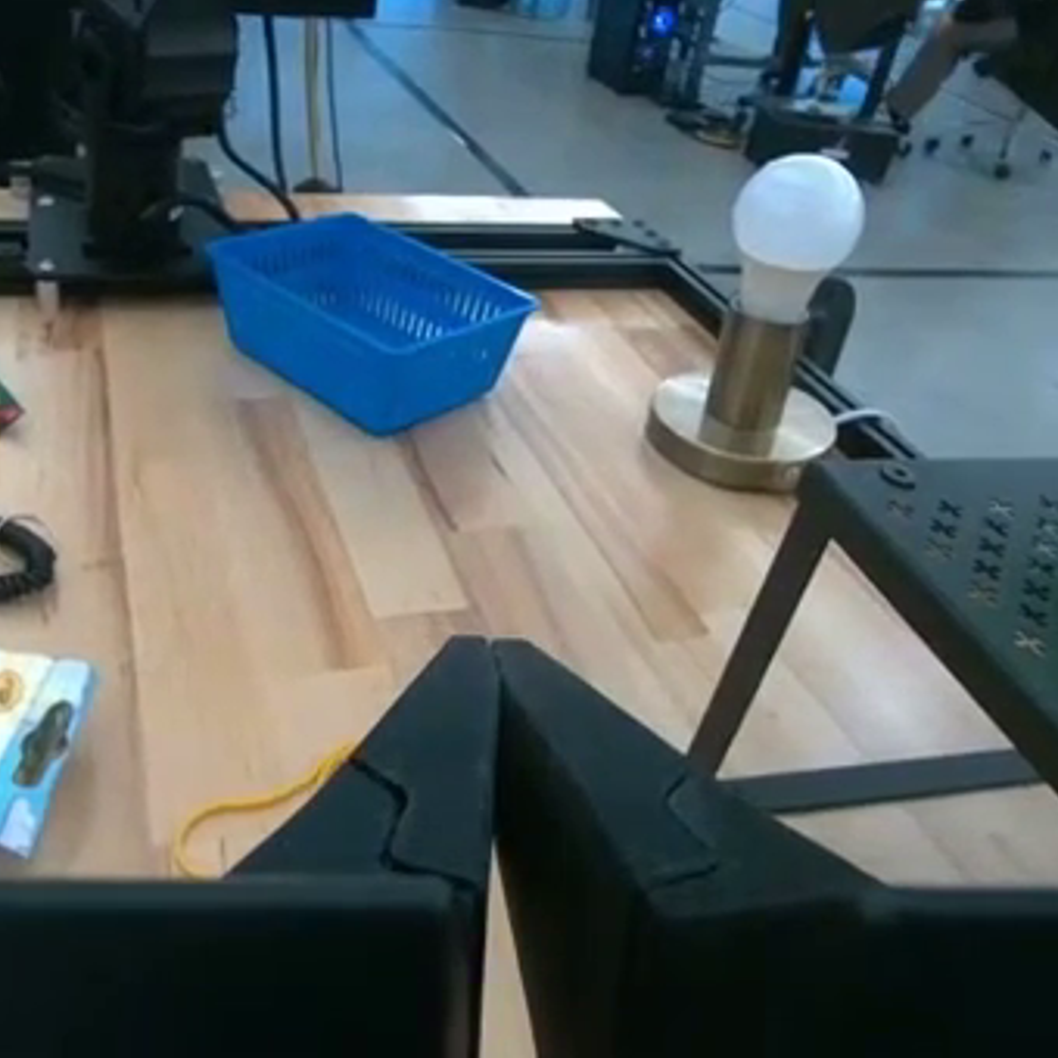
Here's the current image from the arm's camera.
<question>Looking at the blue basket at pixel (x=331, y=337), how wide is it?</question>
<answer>I'd put it at 16.8 cm.</answer>
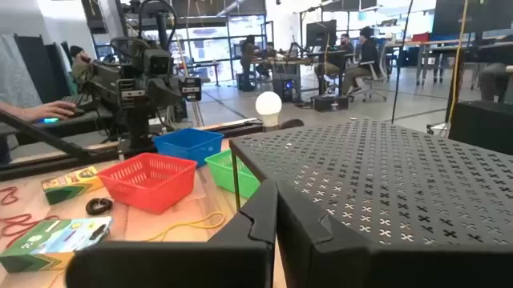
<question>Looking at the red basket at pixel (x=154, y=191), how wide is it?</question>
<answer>I'd put it at 17.3 cm.</answer>
